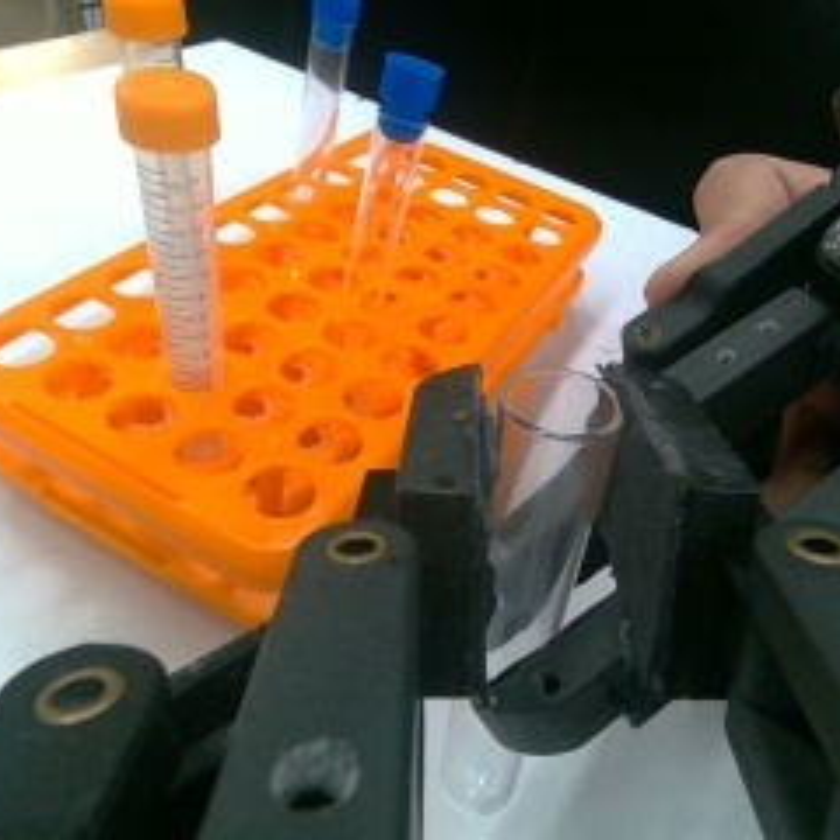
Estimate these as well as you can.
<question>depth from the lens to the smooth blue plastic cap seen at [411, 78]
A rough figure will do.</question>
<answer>Around 20 cm.</answer>
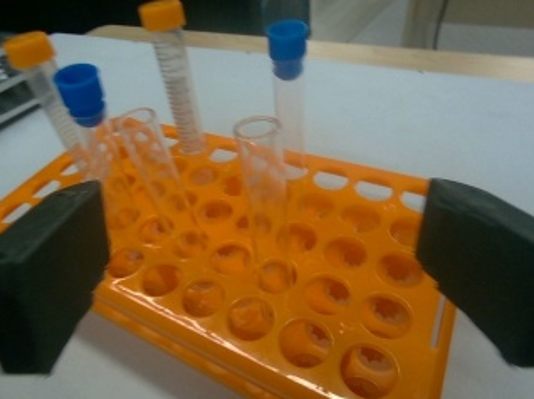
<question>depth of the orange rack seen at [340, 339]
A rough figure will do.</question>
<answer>Around 13 cm.</answer>
